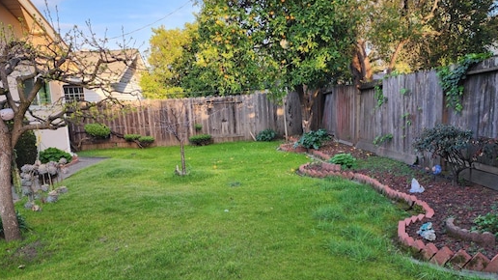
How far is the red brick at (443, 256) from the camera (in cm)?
338.3
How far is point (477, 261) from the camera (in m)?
3.20
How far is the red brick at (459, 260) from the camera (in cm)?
327.7
